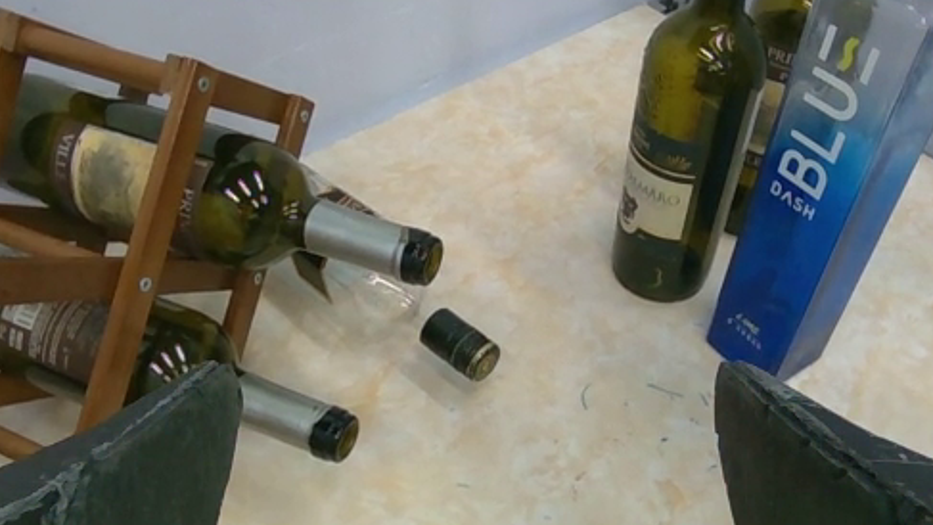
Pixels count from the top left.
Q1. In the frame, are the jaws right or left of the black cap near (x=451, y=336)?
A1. right

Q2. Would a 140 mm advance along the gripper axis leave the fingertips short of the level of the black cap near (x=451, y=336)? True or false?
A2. true

